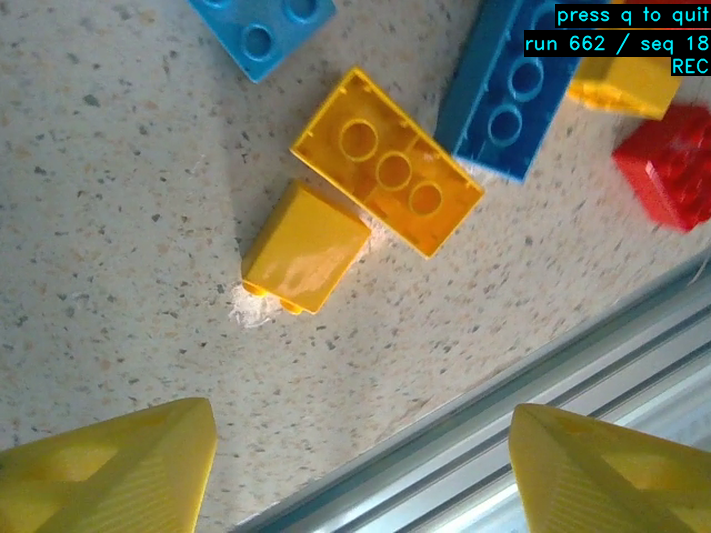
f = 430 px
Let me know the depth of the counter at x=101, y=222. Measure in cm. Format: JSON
{"answer_cm": 14.5}
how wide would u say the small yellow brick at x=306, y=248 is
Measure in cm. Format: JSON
{"answer_cm": 3.3}
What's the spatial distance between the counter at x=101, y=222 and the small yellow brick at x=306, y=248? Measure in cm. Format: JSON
{"answer_cm": 6.9}
